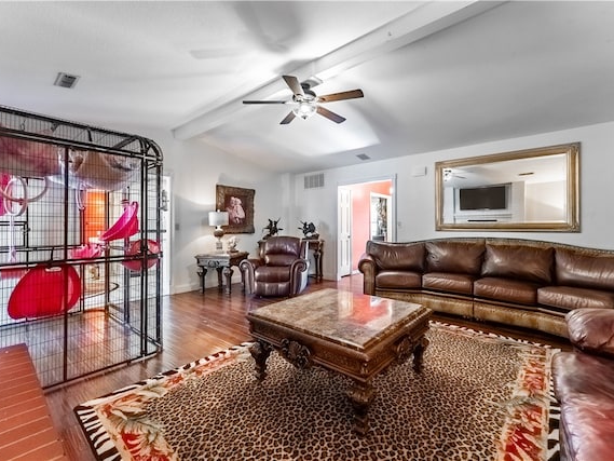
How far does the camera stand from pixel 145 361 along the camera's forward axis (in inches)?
98.5

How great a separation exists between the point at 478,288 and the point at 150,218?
14.9 feet

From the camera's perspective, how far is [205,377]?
2.19 m

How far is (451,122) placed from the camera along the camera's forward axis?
12.5ft

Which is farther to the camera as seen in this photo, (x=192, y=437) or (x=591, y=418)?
(x=192, y=437)

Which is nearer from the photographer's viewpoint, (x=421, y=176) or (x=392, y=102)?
(x=392, y=102)

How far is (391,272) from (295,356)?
2.62 m

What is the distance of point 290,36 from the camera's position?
2.44 metres

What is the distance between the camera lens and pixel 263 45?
8.40ft

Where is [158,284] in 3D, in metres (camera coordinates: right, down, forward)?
(-1.35, 0.49, 2.64)

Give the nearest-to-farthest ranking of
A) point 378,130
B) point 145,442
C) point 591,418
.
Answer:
1. point 591,418
2. point 145,442
3. point 378,130

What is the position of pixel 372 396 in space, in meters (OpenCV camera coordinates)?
(0.36, 0.90, 1.56)

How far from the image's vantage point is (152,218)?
175 inches

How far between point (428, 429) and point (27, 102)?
4.92 metres

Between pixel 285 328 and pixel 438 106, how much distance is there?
3.20 m

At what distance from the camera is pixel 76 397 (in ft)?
6.53

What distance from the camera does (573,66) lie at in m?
2.58

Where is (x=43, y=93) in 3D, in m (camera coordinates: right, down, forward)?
(-2.80, -1.46, 3.12)

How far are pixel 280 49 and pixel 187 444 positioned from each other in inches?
118

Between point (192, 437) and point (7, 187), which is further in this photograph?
point (7, 187)

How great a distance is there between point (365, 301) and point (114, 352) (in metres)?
2.35

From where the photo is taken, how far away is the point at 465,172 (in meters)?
4.47

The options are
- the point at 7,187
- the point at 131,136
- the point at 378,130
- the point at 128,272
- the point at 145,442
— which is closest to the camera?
the point at 145,442
